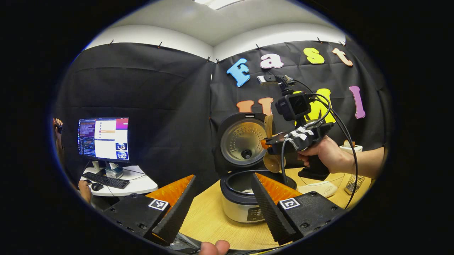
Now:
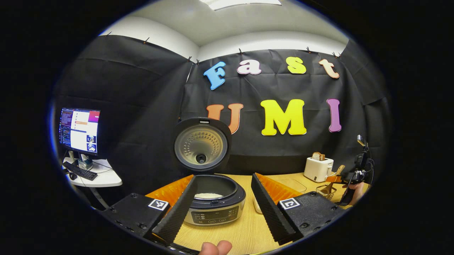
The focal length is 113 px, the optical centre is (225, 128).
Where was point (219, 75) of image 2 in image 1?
[243, 72]
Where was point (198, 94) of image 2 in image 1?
[225, 92]
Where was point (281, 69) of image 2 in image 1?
[302, 61]
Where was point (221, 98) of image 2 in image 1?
[249, 94]
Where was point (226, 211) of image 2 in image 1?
hidden
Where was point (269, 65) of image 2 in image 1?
[289, 57]
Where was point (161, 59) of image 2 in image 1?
[180, 62]
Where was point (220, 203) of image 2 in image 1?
hidden
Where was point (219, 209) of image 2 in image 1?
hidden
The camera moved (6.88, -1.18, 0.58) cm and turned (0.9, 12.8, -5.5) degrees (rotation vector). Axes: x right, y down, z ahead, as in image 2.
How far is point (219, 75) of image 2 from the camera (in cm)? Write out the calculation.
Same point in image 1: (243, 72)
Lens distortion: too large to triangulate
Estimated depth ≈ 95.4 cm
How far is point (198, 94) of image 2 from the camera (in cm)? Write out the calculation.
Same point in image 1: (225, 92)
Lens distortion: too large to triangulate
Estimated depth ≈ 100.6 cm
